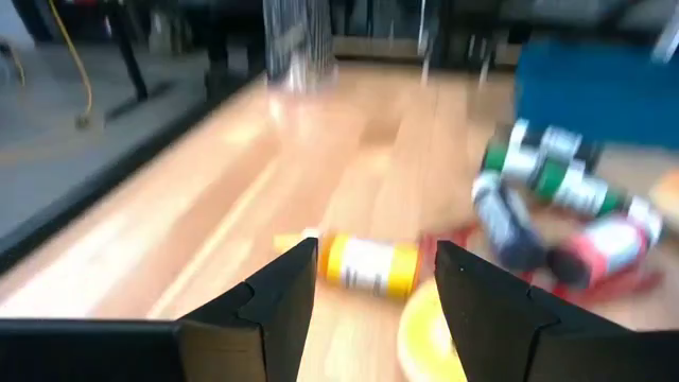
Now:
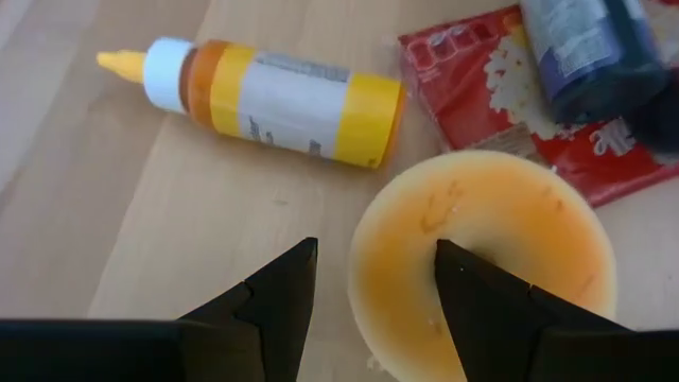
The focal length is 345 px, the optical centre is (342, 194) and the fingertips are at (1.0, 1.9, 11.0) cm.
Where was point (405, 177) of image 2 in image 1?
[421, 288]
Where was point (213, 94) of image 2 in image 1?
[329, 261]
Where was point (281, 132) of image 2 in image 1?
[361, 276]
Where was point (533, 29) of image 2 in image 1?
[484, 231]
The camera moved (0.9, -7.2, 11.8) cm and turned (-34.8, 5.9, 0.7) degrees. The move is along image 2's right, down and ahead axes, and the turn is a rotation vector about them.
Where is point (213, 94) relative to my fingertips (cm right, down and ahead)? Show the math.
Match in image 1: (329, 261)
Lens distortion: small
With the camera's turn undone = (329, 261) rotated by (34.8, -5.9, -0.7) degrees = (289, 42)
Disparity in x = 289 - 213 = 76 px
Pixels from centre = 289 - 342 = -53 px
Depth = (focal length * move right - pixels from centre * move ahead) / disparity = (345 * 0.9 - (-53) * 11.8) / 76 = (310.5 - (-625.4)) / 76 = 935.9 / 76 = 12.3 cm
Right of the camera = (x - centre x) * depth / focal length = (213 - 342) * 12.3 / 345 = -4.6 cm
Down from the camera = (y - centre y) * depth / focal length = (94 - 194) * 12.3 / 345 = -3.6 cm
Offset = (right, down, depth) - fingertips = (-4.6, -3.6, 12.3) - (1.0, 1.9, 11.0) = (-5.6, -5.5, 1.3) cm
If I closed now, would that point be between the fingertips? no
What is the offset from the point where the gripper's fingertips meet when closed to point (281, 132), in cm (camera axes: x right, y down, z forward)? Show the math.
Match in image 1: (361, 276)
Lens distortion: small
With the camera's turn undone = (361, 276) rotated by (34.8, -5.9, -0.7) degrees = (324, 58)
Disparity in y = 58 - 132 = -74 px
Pixels from centre = 58 - 194 = -136 px
Depth = (focal length * move down - pixels from centre * move ahead) / disparity = (345 * (-7.2) - (-136) * 11.8) / (-74) = (-2484 - (-1604.8)) / (-74) = -879.2 / (-74) = 11.9 cm
Right of the camera = (x - centre x) * depth / focal length = (281 - 342) * 11.9 / 345 = -2.1 cm
Down from the camera = (y - centre y) * depth / focal length = (132 - 194) * 11.9 / 345 = -2.1 cm
Offset = (right, down, depth) - fingertips = (-2.1, -2.1, 11.9) - (1.0, 1.9, 11.0) = (-3.1, -4.0, 0.9) cm
If I closed now, would that point be between the fingertips? no
